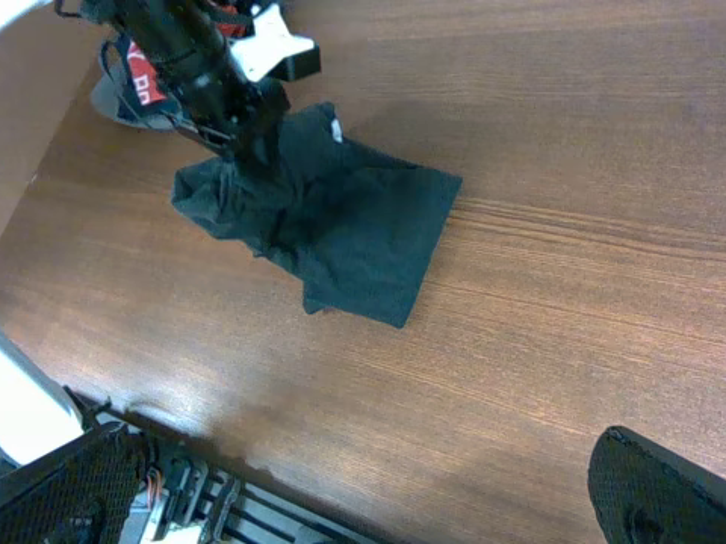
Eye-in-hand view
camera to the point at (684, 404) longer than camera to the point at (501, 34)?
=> no
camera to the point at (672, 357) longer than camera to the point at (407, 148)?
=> no
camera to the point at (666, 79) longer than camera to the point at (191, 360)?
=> no
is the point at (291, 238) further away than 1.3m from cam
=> no
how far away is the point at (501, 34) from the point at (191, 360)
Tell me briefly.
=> Approximately 0.57m.
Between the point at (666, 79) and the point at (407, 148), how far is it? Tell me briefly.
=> I get 0.28m.
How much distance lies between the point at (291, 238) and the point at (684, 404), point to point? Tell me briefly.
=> That's roughly 0.41m.
